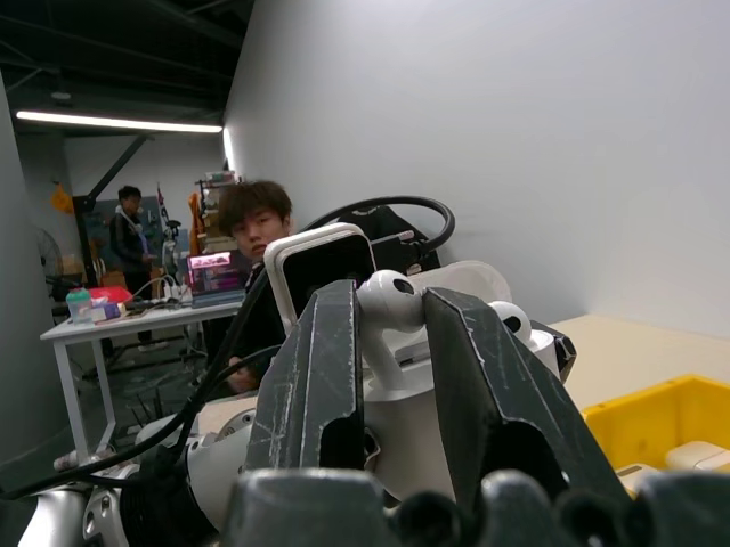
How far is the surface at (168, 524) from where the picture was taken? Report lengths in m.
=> That's 0.229 m.
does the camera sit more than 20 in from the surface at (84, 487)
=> No.
